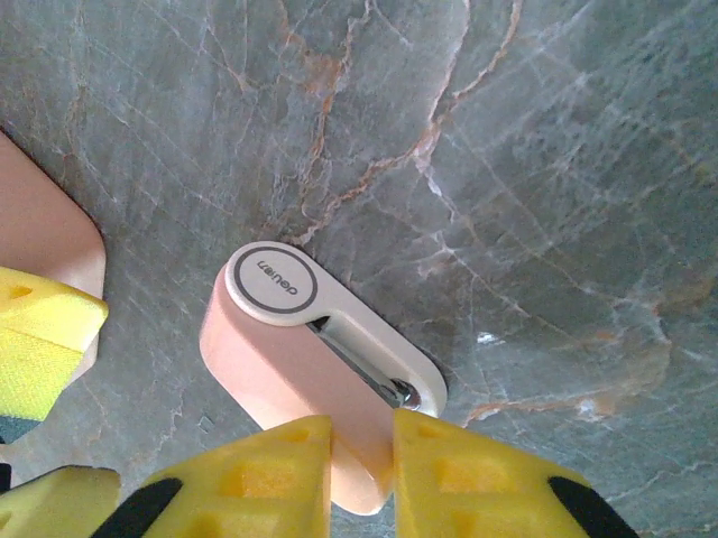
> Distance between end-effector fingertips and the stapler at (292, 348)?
The gap is 0.9 inches.
